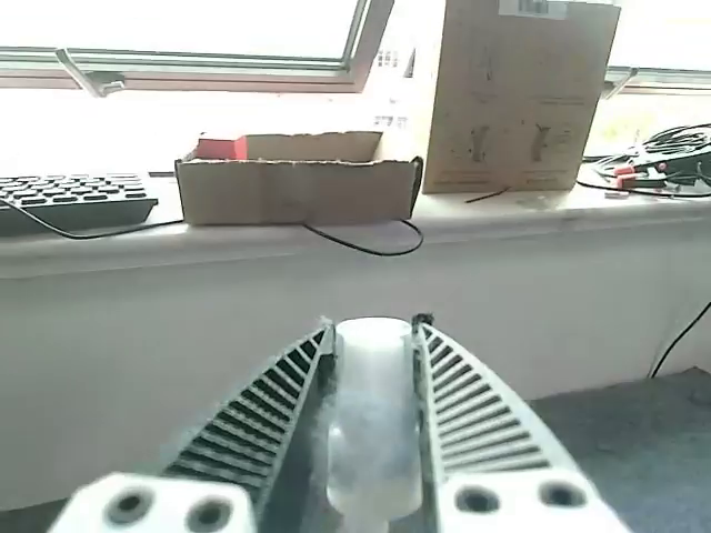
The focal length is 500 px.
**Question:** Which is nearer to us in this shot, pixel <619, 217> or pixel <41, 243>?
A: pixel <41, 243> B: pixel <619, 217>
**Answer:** A: pixel <41, 243>

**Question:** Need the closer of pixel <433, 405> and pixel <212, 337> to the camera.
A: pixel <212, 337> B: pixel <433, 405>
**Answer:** B: pixel <433, 405>

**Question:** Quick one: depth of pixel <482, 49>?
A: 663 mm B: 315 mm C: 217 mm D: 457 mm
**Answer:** D: 457 mm

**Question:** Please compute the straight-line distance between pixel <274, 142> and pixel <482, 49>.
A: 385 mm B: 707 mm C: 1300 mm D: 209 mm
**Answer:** D: 209 mm

